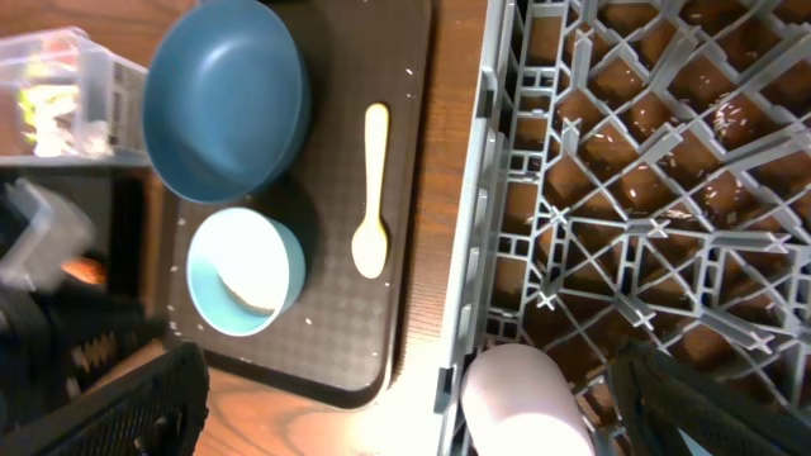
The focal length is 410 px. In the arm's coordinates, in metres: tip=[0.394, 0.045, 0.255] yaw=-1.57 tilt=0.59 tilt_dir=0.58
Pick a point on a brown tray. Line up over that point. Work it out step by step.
Brown tray: at (319, 355)
Going straight down, the gripper lands at: (511, 285)
Gap right in the image ≈ -0.183 m
Gap up in the image ≈ -0.076 m
Image right, in the arm's axes = (cos(yaw), sin(yaw)) = (cos(-1.57), sin(-1.57)) = (0.001, -1.000)
Image up, in the arm's axes = (-sin(yaw), cos(yaw)) = (1.000, 0.001)
Move = gap right × image right + gap up × image up = -0.183 × (0.001, -1.000) + (-0.076) × (1.000, 0.001) = (-0.076, 0.183) m
New position = tip + move = (0.394, 0.045) + (-0.076, 0.183) = (0.318, 0.228) m
Length of the move = √((-0.076)² + 0.183²) = 0.198 m
Lined up already (within 0.02 m)? 0.198 ≥ 0.02, so no
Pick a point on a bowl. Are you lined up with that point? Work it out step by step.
Bowl: at (237, 234)
Going straight down, the gripper lands at: (511, 285)
Gap right in the image ≈ -0.265 m
Gap up in the image ≈ 0.042 m
Image right, in the arm's axes = (cos(yaw), sin(yaw)) = (cos(-1.57), sin(-1.57)) = (0.001, -1.000)
Image up, in the arm's axes = (-sin(yaw), cos(yaw)) = (1.000, 0.001)
Move = gap right × image right + gap up × image up = -0.265 × (0.001, -1.000) + 0.042 × (1.000, 0.001) = (0.042, 0.265) m
New position = tip + move = (0.394, 0.045) + (0.042, 0.265) = (0.436, 0.310) m
Length of the move = √(0.042² + 0.265²) = 0.268 m
Lined up (within 0.02 m)? 0.268 ≥ 0.02, so no
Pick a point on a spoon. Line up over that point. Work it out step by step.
Spoon: at (370, 241)
Going straight down, the gripper lands at: (511, 285)
Gap right in the image ≈ -0.125 m
Gap up in the image ≈ 0.036 m
Image right, in the arm's axes = (cos(yaw), sin(yaw)) = (cos(-1.57), sin(-1.57)) = (0.001, -1.000)
Image up, in the arm's axes = (-sin(yaw), cos(yaw)) = (1.000, 0.001)
Move = gap right × image right + gap up × image up = -0.125 × (0.001, -1.000) + 0.036 × (1.000, 0.001) = (0.036, 0.125) m
New position = tip + move = (0.394, 0.045) + (0.036, 0.125) = (0.430, 0.170) m
Length of the move = √(0.036² + 0.125²) = 0.130 m
Lined up already (within 0.02 m)? 0.130 ≥ 0.02, so no
